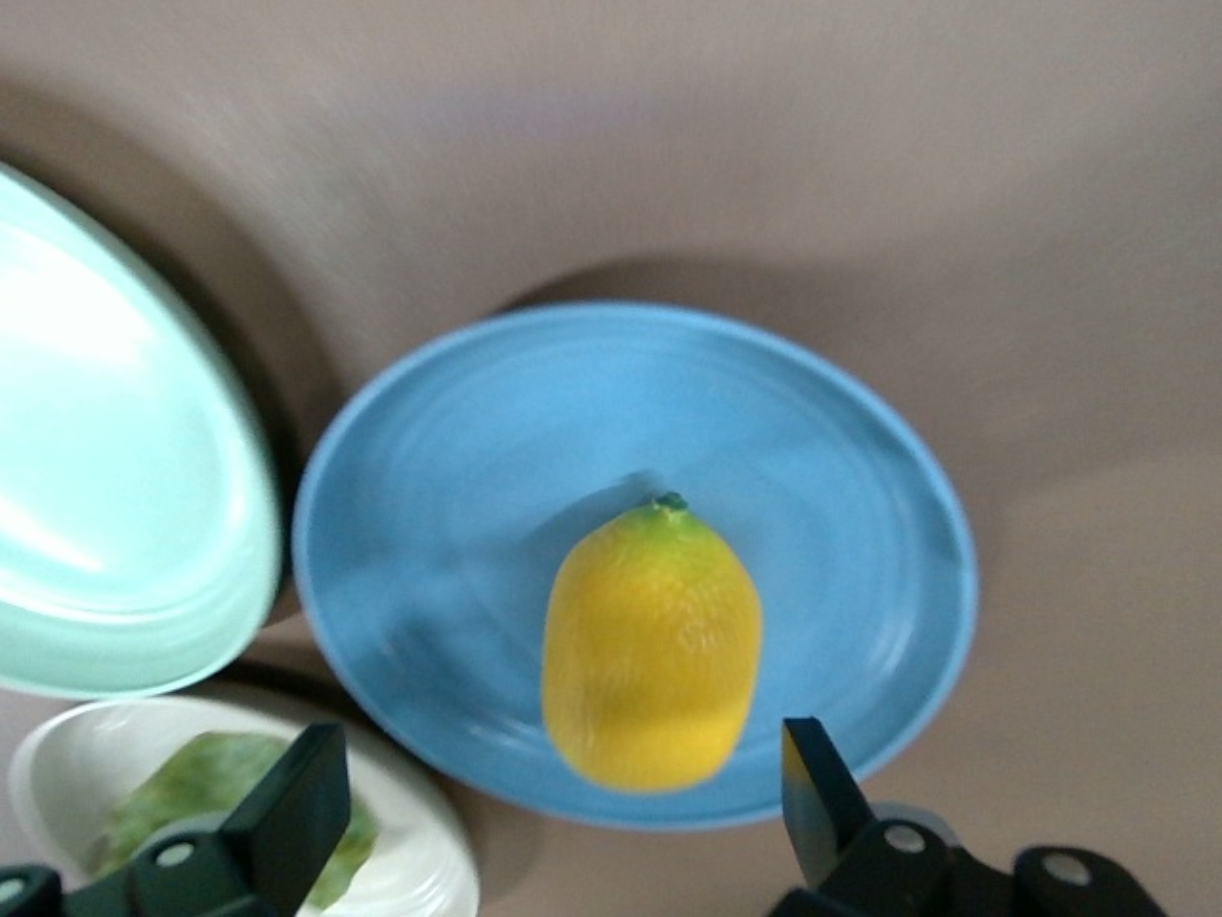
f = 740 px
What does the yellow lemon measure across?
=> about 5.9 cm
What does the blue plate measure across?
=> about 20.9 cm
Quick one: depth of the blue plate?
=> about 23.7 cm
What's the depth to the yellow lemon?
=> about 18.8 cm
